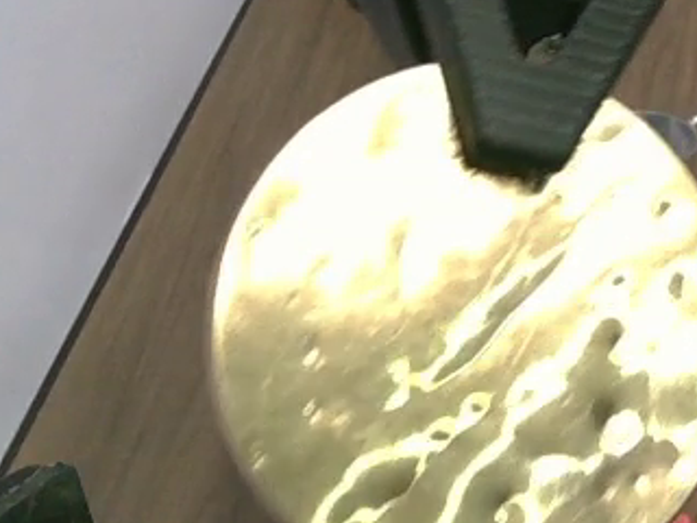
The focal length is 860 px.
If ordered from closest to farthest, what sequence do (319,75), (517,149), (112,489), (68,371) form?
(517,149) < (112,489) < (68,371) < (319,75)

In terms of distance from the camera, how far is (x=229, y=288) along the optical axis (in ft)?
0.422

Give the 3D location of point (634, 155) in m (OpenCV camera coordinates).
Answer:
(0.045, -0.017, 0.130)

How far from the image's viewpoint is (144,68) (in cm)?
70.8

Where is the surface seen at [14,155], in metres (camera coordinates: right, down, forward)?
(-0.223, -0.073, 0.613)

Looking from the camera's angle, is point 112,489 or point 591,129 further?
point 112,489

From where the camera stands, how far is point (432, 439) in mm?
123

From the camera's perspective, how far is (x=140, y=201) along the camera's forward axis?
0.694m

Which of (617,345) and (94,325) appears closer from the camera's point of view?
(617,345)

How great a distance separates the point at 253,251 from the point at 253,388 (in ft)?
0.065

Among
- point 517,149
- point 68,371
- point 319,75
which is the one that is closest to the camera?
point 517,149

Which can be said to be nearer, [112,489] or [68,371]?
[112,489]

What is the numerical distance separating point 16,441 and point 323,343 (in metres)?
0.531

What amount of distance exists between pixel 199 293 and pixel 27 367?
5.42 inches

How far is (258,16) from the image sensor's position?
0.743 m

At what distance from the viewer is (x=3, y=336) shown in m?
0.603

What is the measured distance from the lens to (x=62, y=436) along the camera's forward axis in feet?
1.847

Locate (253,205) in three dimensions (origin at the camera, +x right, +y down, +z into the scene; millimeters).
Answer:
(-14, -8, 129)

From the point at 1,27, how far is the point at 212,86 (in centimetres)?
16.5

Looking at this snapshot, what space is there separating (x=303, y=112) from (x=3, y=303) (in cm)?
23.7

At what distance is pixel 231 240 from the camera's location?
0.129 meters

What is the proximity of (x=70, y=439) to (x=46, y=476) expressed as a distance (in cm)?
48.8

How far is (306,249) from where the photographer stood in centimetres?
12.8
